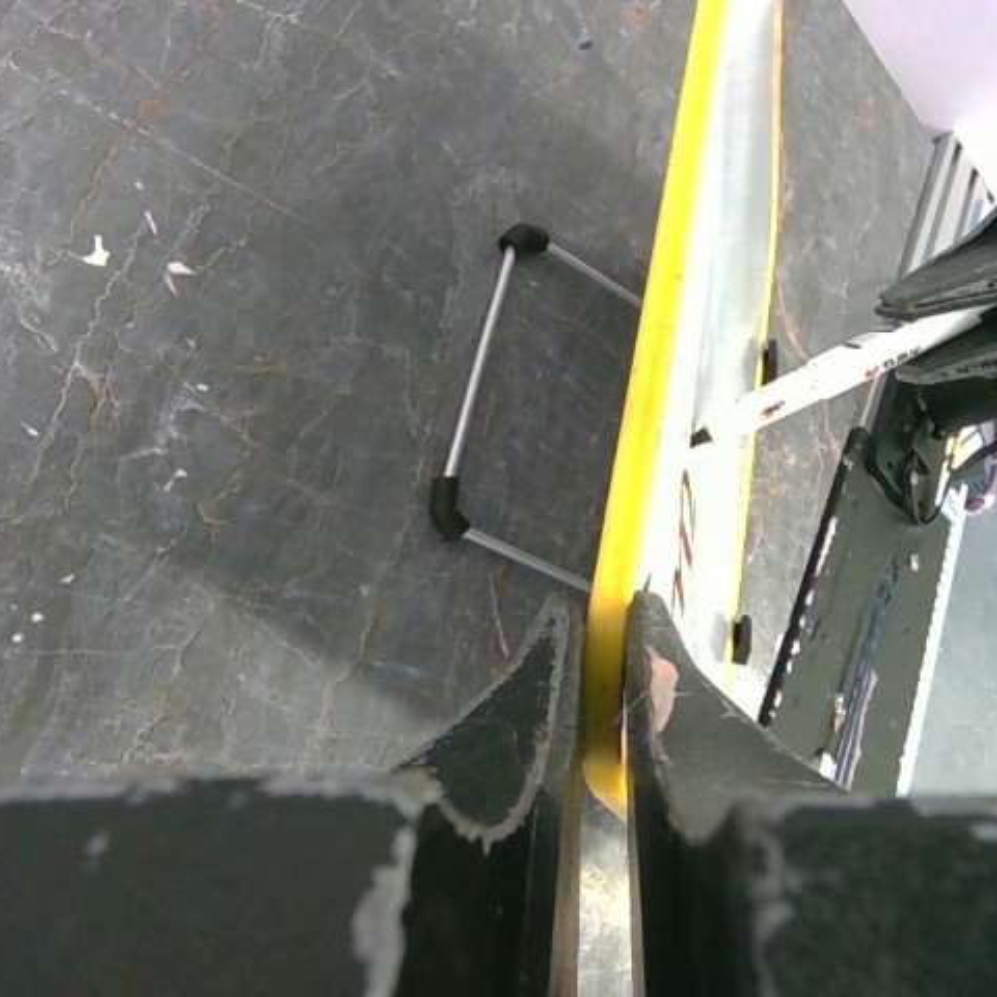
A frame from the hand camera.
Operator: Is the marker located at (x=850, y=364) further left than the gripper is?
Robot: Nope
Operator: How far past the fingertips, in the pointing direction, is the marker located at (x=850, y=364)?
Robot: 7.2 cm along the approach axis.
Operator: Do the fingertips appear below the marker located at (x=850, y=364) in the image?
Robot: Yep.
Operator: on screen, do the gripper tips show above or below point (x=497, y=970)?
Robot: The gripper tips appear above point (x=497, y=970) in the photo.
